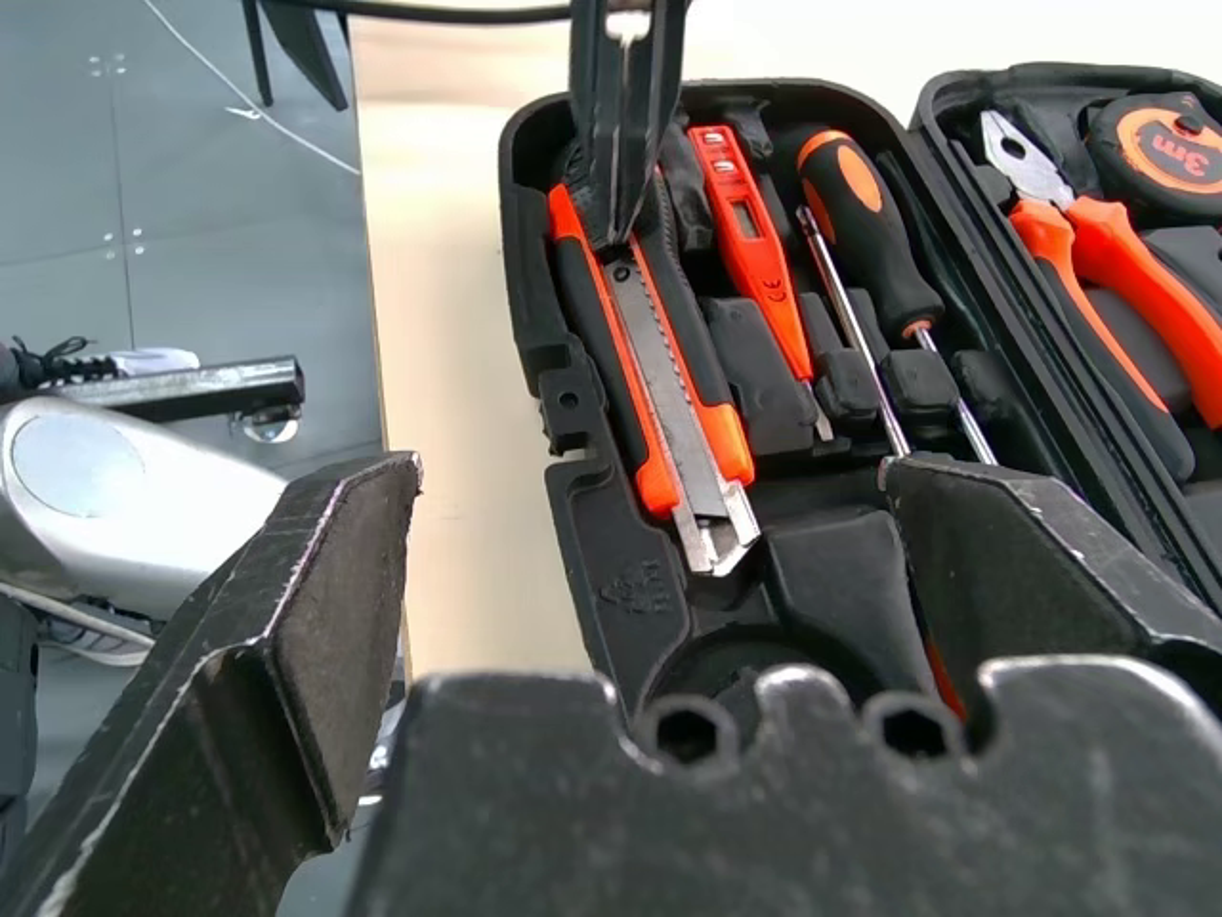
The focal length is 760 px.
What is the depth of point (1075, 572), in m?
0.064
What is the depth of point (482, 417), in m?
0.218
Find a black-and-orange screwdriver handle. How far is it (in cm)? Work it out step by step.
Location: (850, 199)
Endpoints: (833, 247), (900, 216)
Size in the image = √((900 − 833)² + (247 − 216)²) = 74 px
Actual size ≈ 2.3 cm
Distance from the camera = focal length × actual size ÷ size in the image = 760 × 2.3 ÷ 74 = 23.6 cm
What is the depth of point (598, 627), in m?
0.166
